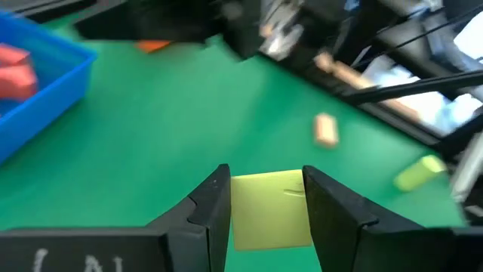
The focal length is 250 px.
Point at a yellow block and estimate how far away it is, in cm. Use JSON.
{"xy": [269, 205], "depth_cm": 9.3}
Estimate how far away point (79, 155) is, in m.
0.246
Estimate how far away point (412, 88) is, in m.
0.454
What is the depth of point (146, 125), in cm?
29.9
